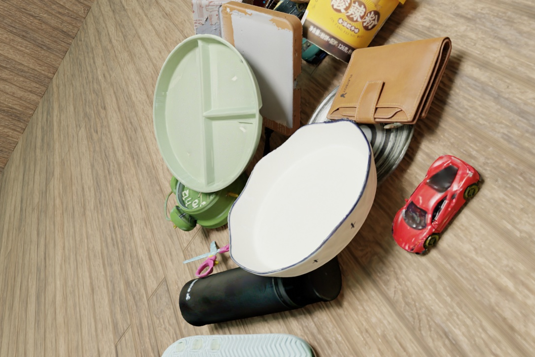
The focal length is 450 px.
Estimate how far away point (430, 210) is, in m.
0.441
